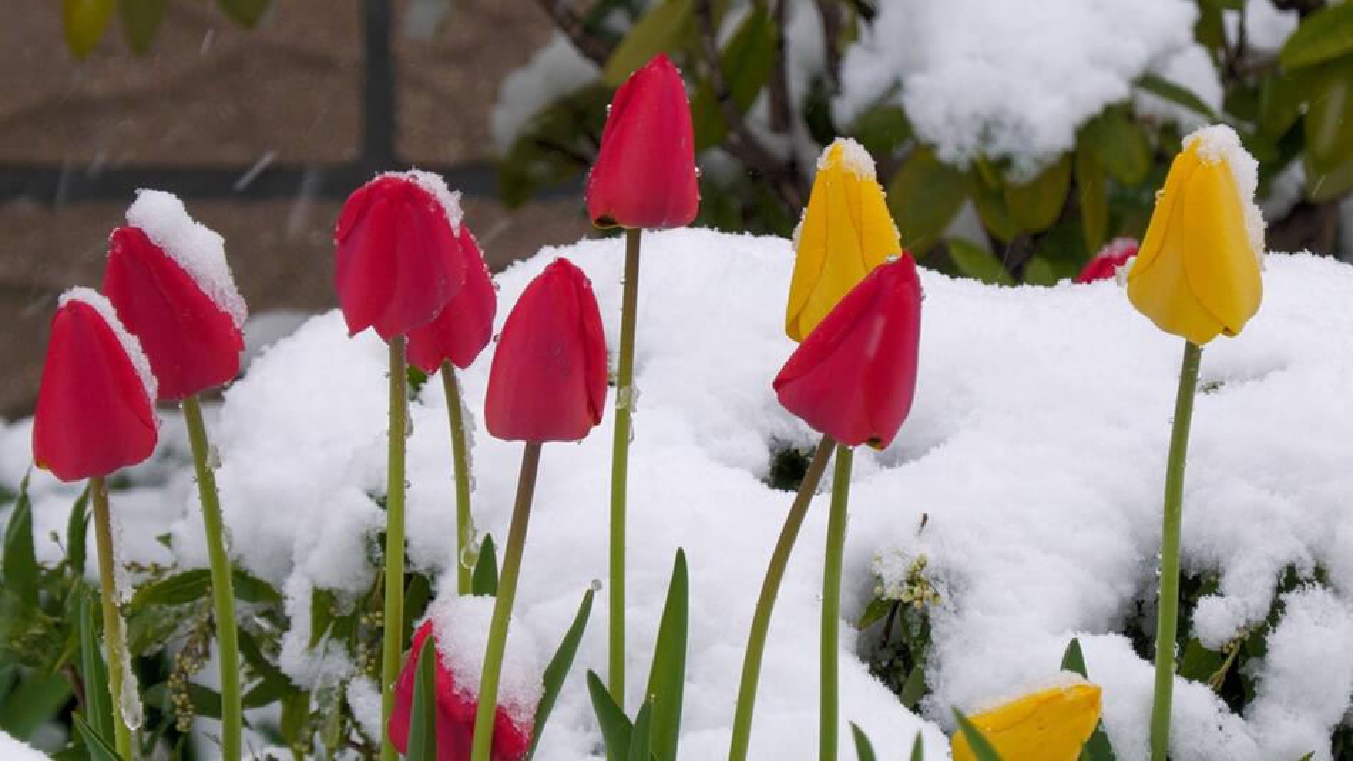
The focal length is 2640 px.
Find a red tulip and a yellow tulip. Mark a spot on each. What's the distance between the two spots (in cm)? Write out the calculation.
Red tulip: pixel (860, 361), depth ~ 74.5 cm
Yellow tulip: pixel (1202, 242), depth ~ 78.1 cm
Gap across the image ~ 10.9 cm
Depth gap = 78.1 - 74.5 = 3.6 cm
Total distance = sqrt(gap across the image**2 + depth gap**2) = sqrt(10.9**2 + 3.6**2) = 11.5 cm
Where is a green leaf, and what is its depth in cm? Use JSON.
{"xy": [94, 670], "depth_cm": 88.3}
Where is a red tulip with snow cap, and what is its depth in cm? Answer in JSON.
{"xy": [175, 295], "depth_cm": 80.3}
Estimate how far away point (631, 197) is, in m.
0.837
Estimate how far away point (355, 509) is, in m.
1.054
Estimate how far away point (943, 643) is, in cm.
97.5
